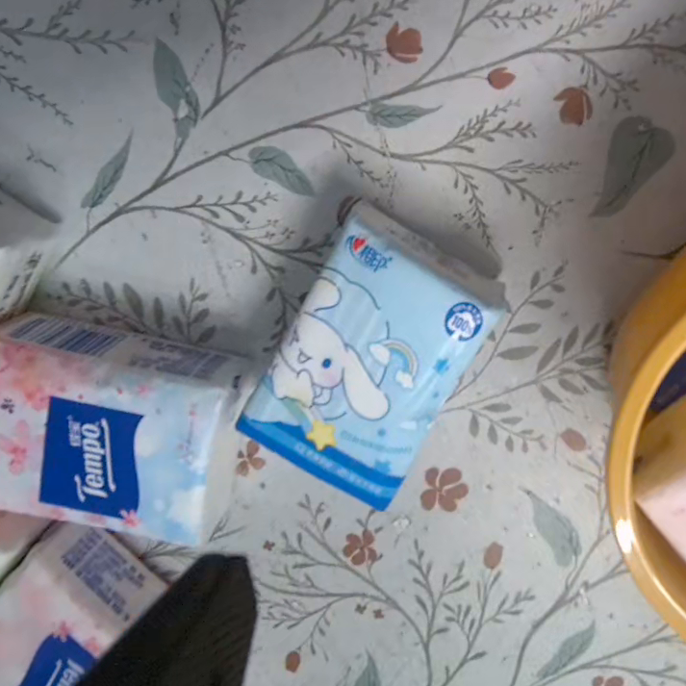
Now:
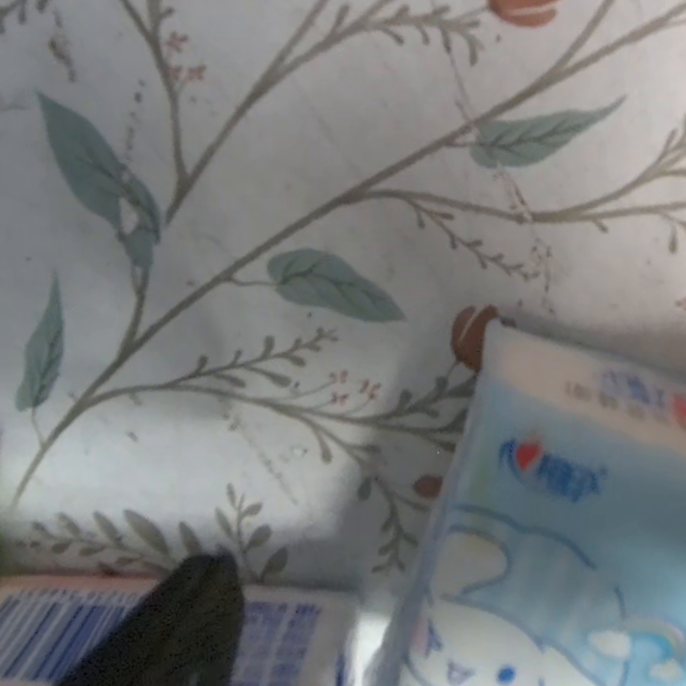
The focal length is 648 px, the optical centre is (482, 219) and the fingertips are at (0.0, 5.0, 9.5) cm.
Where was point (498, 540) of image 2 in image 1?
[337, 285]
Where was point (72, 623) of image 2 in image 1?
[81, 333]
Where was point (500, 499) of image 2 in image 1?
[342, 264]
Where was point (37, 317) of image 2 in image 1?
[112, 154]
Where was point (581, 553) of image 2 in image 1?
[374, 300]
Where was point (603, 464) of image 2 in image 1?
[392, 256]
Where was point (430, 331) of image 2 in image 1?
[327, 205]
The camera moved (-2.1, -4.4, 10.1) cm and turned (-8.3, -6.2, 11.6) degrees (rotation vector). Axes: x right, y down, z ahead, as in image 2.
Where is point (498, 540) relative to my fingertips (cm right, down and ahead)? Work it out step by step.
Match in image 1: (337, 285)
Lens distortion: small
Without the rotation = (337, 285) rotated by (8.3, 6.2, -11.6) degrees = (416, 211)
Disparity in y = 211 - 540 = -329 px
Pixels from centre = 211 - 219 = -8 px
Depth = (focal length × move down - pixels from centre × move ahead) / disparity = (648 × (-4.4) - (-8) × 10.1) / (-329) = (-2851.2 - (-80.8)) / (-329) = -2770.4 / (-329) = 8.4 cm
Right of the camera ≈ 0.2 cm
Down from the camera ≈ 3.9 cm
Offset = (right, down, depth) - fingertips = (0.2, 3.9, 8.4) - (0.0, 5.0, 9.5) = (0.2, -1.1, -1.1) cm
Between the fingers? maybe
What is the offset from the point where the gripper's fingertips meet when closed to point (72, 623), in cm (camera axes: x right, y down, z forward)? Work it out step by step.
Match in image 1: (81, 333)
Lens distortion: small
Without the rotation = (81, 333) rotated by (8.3, 6.2, -11.6) degrees = (198, 300)
Disparity in y = 300 - 623 = -323 px
Pixels from centre = 300 - 219 = 81 px
Depth = (focal length × move down - pixels from centre × move ahead) / disparity = (648 × (-4.4) - 81 × 10.1) / (-323) = (-2851.2 - 818.1) / (-323) = -3669.3 / (-323) = 11.4 cm
Right of the camera ≈ -7.2 cm
Down from the camera ≈ 6.7 cm
Offset = (right, down, depth) - fingertips = (-7.2, 6.7, 11.4) - (0.0, 5.0, 9.5) = (-7.2, 1.7, 1.9) cm
Between the fingers? no
